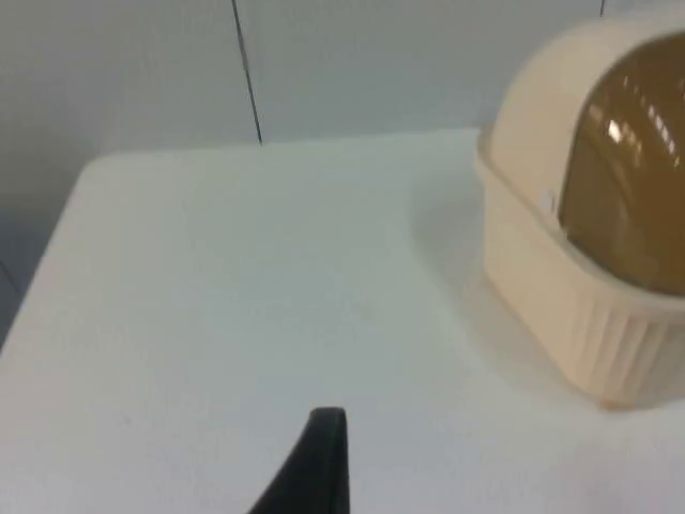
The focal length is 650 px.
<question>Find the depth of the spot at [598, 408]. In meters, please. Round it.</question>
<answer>0.50 m</answer>
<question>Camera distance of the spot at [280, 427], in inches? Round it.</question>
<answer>20 in</answer>
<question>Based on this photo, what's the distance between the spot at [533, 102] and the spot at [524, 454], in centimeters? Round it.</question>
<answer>26 cm</answer>
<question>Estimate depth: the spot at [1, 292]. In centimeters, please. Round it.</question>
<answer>97 cm</answer>
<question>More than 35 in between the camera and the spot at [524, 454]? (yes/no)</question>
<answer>no</answer>
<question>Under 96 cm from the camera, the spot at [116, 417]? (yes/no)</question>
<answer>yes</answer>
